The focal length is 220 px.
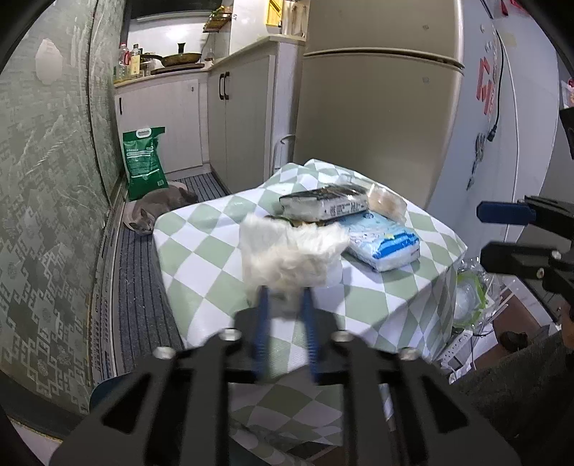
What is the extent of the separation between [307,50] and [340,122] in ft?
0.781

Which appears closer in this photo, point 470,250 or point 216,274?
point 216,274

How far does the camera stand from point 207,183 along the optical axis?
1284 mm

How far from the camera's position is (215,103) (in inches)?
38.42

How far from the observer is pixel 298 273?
0.115m

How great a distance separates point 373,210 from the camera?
0.211 m

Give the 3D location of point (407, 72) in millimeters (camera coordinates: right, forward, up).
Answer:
(195, 234, 263)

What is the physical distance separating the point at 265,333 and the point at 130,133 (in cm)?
141.0

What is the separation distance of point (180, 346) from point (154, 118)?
1.231 metres

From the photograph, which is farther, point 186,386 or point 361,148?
point 361,148

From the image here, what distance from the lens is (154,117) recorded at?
1.001 metres

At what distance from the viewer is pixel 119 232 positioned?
2.627 feet

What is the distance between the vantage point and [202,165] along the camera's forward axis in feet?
4.477

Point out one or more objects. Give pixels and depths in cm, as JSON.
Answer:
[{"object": "crumpled white tissue", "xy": [287, 254], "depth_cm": 11.7}, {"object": "blue-and-white pack", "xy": [380, 240], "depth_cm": 15.3}, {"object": "checked table", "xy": [201, 258], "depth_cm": 15.8}]

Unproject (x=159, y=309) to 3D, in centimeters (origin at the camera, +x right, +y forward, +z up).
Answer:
(-39.4, 58.5, -22.6)

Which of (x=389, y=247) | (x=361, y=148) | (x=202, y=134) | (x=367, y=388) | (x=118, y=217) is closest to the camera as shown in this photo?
(x=367, y=388)

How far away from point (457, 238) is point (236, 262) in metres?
0.246

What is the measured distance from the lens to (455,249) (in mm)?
183
